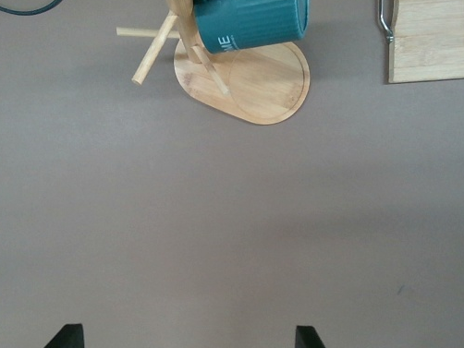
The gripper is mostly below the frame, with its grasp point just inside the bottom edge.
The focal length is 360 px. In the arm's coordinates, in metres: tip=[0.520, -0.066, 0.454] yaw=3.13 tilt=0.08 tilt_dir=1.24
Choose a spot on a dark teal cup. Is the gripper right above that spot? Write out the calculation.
Dark teal cup: pixel (250, 18)
Going straight down, the gripper lands at: (212, 205)
Offset right in the picture ≈ 0.045 m
Offset up in the picture ≈ 0.212 m
Picture right, in the arm's axes = (cos(yaw), sin(yaw)) = (cos(3.13), sin(3.13)) = (-1.000, 0.012)
Picture up, in the arm's axes = (-sin(yaw), cos(yaw)) = (-0.012, -1.000)
Move = offset right * picture right + offset up * picture up = 0.045 * (-1.000, 0.012) + 0.212 * (-0.012, -1.000) = (-0.048, -0.211) m
Target = tip + move = (0.520, -0.066) + (-0.048, -0.211) = (0.472, -0.277) m
Distance to move = sqrt((-0.048)^2 + (-0.211)^2) = 0.216 m
Lined up (within 0.02 m)? 0.216 >= 0.02, so no
